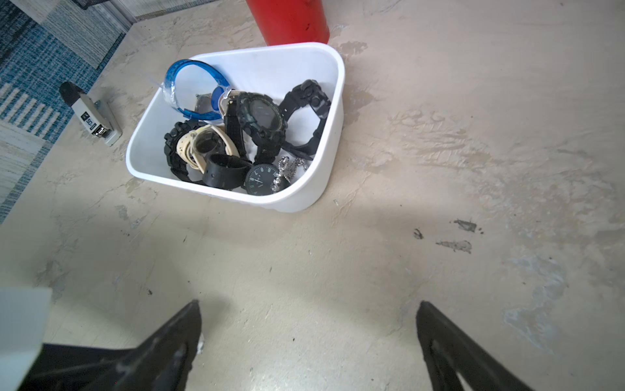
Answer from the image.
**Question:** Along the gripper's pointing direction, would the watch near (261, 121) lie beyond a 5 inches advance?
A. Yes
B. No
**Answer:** A

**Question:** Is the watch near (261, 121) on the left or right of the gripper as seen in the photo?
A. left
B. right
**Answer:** A

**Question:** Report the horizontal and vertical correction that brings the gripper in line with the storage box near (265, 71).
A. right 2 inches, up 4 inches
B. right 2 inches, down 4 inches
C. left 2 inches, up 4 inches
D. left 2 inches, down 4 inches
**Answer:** C

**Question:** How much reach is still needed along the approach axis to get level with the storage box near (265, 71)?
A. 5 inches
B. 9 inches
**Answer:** B

